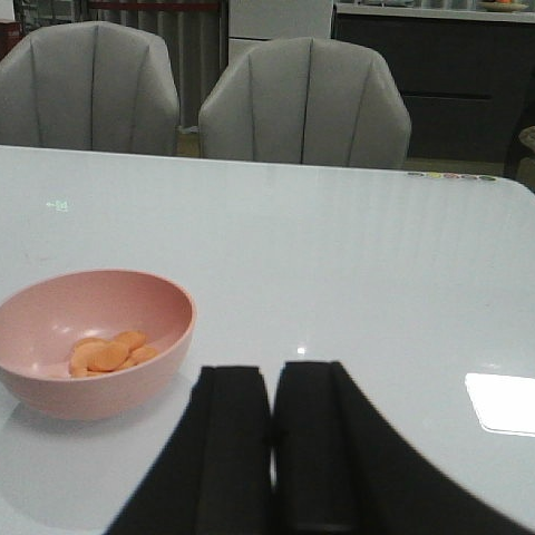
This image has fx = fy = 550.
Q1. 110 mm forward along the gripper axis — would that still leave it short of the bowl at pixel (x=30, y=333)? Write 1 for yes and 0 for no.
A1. 1

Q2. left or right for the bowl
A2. left

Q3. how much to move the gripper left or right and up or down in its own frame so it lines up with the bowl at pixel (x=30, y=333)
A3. 158 mm to the left; 109 mm down

